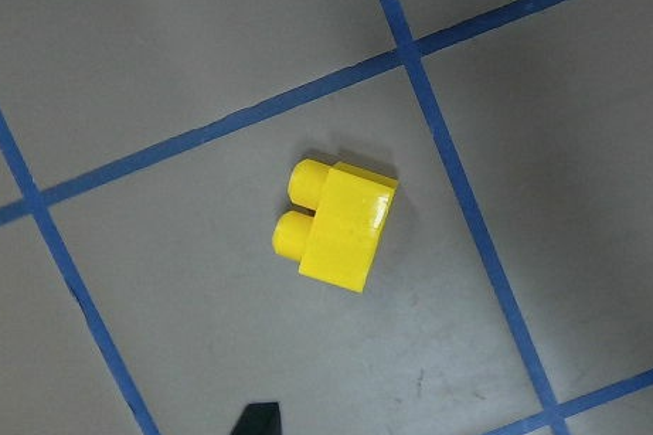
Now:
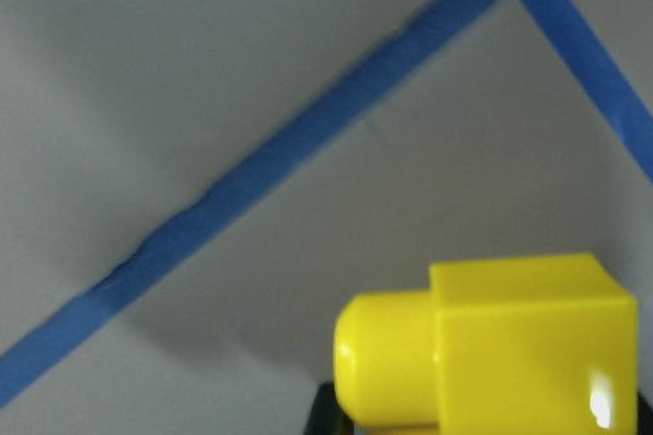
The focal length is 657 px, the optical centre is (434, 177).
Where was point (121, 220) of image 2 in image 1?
[223, 106]
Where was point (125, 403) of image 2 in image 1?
[200, 181]
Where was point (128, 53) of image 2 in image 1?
[247, 42]
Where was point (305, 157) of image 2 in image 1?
[302, 103]
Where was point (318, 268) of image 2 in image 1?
[294, 150]
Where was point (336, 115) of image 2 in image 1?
[320, 90]
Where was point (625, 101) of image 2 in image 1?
[440, 121]
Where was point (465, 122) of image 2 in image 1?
[371, 109]
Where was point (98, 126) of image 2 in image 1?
[227, 67]
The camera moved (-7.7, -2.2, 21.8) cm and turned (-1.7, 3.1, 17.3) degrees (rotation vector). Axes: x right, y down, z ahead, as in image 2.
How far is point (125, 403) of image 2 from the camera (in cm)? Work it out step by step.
Same point in image 1: (200, 181)
Lens distortion: small
With the camera's turn undone = (200, 181) rotated by (1.7, -3.1, -17.3) degrees = (169, 238)
Shift in y = 238 - 403 = -165 px
Pixels from centre = 238 - 177 = 61 px
Depth = (focal length * move down - pixels from centre * move ahead) / shift = (657 * (-2.2) - 61 * 21.8) / (-165) = (-1445.4 - 1329.8) / (-165) = -2775.2 / (-165) = 16.8 cm
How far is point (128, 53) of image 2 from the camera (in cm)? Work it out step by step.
Same point in image 1: (247, 42)
Lens distortion: small
With the camera's turn undone = (247, 42) rotated by (1.7, -3.1, -17.3) degrees = (172, 88)
Shift in x = 172 - 128 = 44 px
Pixels from centre = 172 - 434 = -262 px
Depth = (focal length * move right - pixels from centre * move ahead) / shift = (657 * (-7.7) - (-262) * 21.8) / 44 = (-5058.9 - (-5711.6)) / 44 = 652.7 / 44 = 14.8 cm
